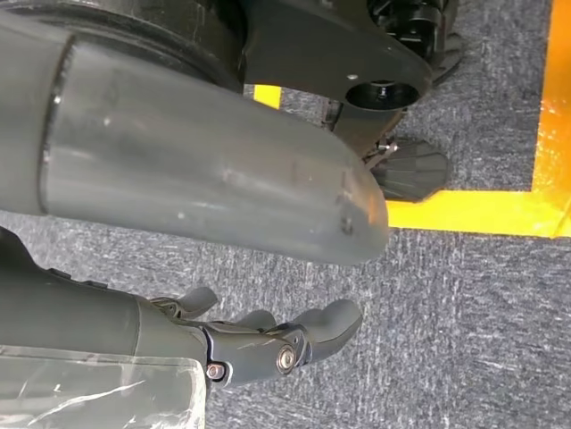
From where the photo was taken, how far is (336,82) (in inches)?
9.96

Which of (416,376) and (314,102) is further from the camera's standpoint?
(314,102)

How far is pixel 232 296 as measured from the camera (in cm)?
75.4

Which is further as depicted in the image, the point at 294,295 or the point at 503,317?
the point at 294,295

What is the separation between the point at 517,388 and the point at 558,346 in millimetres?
77

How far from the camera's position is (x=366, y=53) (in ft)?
0.722

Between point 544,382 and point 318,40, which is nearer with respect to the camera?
point 318,40

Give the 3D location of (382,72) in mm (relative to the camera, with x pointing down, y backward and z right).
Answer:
(-87, -241, 59)

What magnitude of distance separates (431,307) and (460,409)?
14.5 cm

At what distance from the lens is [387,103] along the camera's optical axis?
0.292 metres

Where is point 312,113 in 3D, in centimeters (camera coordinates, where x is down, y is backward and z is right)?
(-18.6, -72.2, 4.9)

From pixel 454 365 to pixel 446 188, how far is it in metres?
0.262

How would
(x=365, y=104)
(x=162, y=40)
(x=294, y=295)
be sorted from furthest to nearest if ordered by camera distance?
(x=294, y=295) → (x=365, y=104) → (x=162, y=40)

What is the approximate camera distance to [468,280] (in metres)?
0.579

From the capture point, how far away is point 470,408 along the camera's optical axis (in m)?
0.557

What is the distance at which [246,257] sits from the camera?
0.751 meters

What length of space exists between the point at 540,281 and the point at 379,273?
214mm

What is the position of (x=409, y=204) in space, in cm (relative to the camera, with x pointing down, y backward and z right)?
(-1.6, -63.2, 19.6)

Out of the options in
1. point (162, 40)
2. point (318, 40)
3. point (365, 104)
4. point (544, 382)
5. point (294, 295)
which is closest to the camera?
point (162, 40)

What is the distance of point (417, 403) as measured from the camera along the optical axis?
0.587 m

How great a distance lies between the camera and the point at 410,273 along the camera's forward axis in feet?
2.023

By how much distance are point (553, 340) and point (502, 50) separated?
41.7 cm

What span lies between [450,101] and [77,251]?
94.2 centimetres
